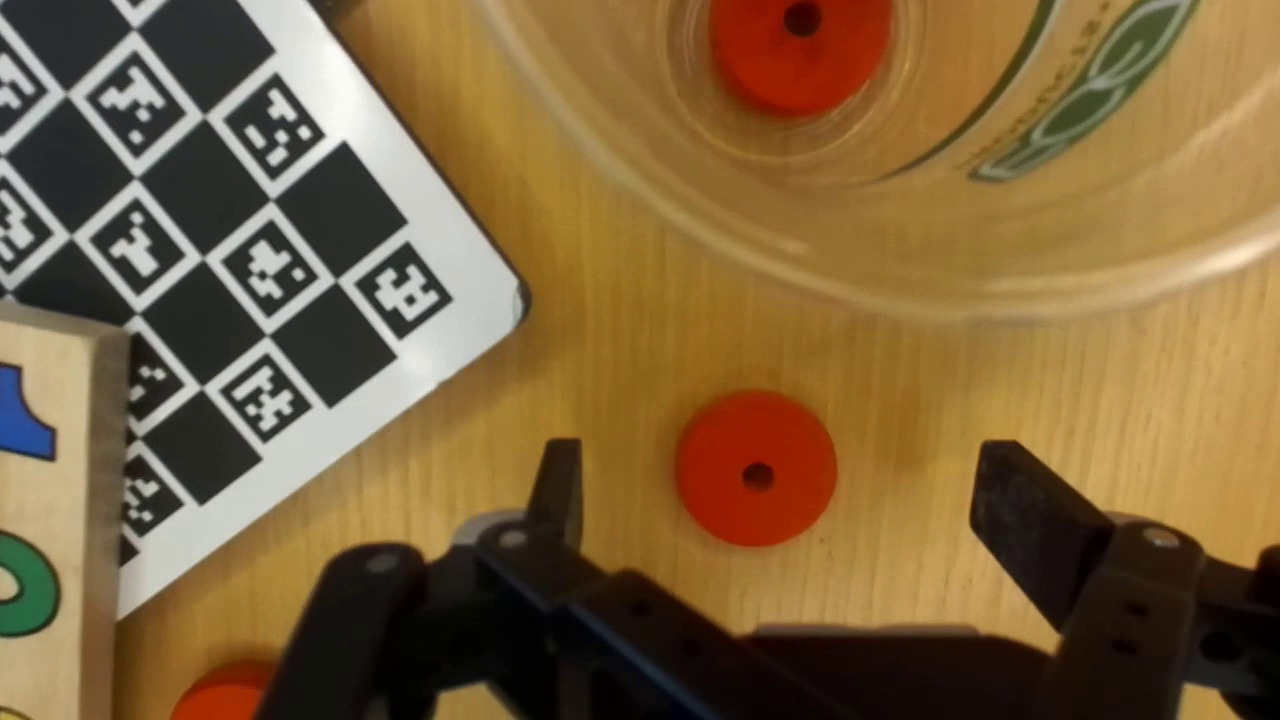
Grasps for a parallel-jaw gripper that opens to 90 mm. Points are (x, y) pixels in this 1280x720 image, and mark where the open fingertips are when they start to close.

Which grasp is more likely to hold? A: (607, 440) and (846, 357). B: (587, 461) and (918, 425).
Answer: B

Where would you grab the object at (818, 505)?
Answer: [[640, 511], [870, 417]]

